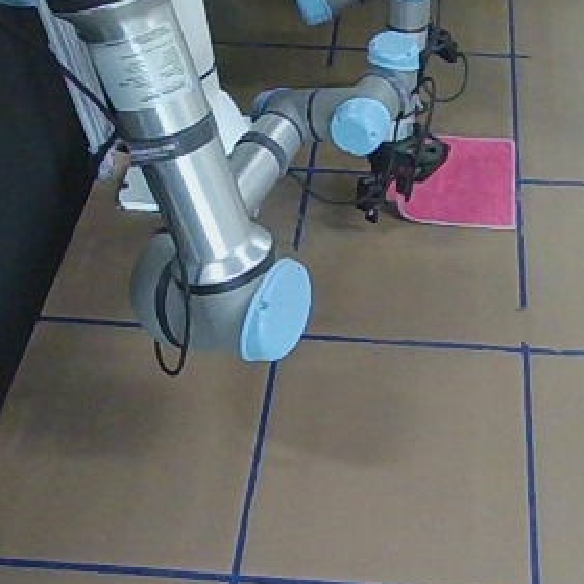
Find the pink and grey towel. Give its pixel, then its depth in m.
(474, 184), 1.448 m
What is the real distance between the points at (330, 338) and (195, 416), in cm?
24.9
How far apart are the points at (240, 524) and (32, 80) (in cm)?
86.6
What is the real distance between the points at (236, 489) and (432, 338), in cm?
39.6
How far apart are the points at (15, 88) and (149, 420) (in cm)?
63.8
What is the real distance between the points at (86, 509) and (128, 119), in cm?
59.5
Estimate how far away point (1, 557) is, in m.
1.036
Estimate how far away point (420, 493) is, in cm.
109.1
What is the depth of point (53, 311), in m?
1.273
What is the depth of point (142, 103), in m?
0.693
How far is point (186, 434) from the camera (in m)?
1.147
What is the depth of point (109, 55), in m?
0.669
